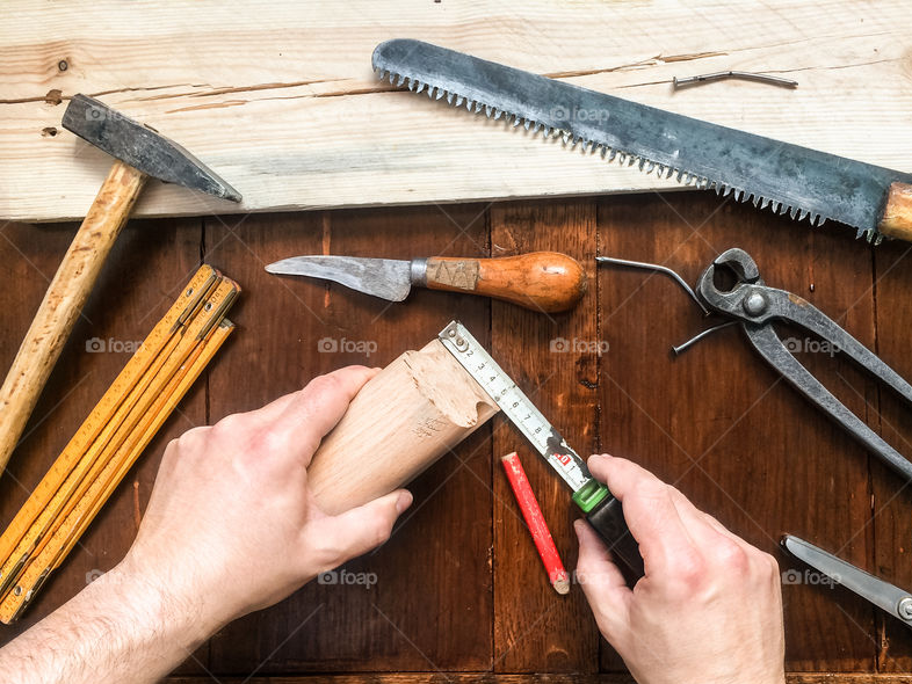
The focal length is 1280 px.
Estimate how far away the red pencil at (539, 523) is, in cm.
79.2
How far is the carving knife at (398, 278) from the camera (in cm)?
77.0
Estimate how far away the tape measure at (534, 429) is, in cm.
77.5
